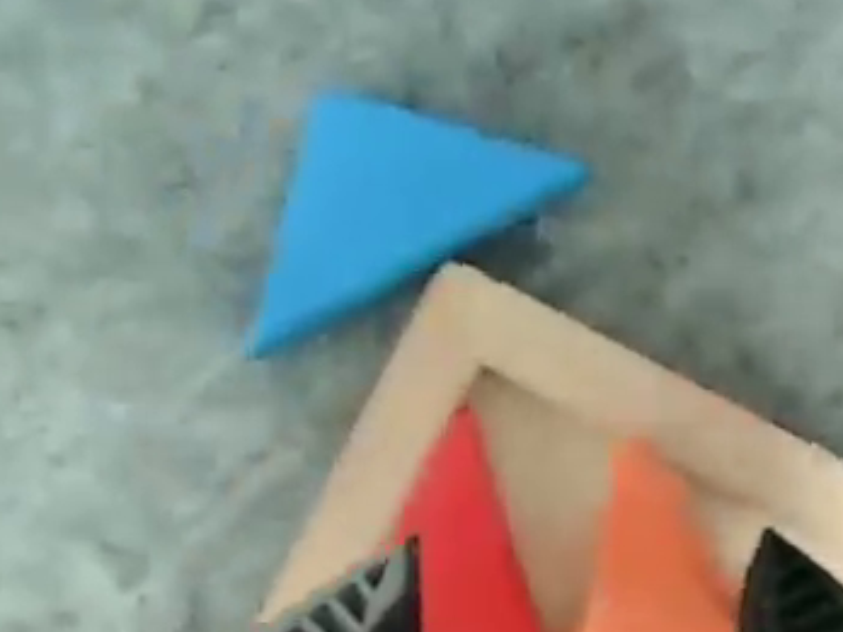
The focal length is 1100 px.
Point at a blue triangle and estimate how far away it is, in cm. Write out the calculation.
Position in the image: (391, 190)
Opposite edges: (327, 95), (423, 272)
Size in the image = √((423 - 327)² + (272 - 95)²) = 201 px
Real size ≈ 2.6 cm
Distance = focal length · real size / size in the image = 1100 · 2.6 / 201 = 14.2 cm
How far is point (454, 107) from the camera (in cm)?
15.3
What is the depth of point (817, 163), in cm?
15.1
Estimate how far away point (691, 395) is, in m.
0.142
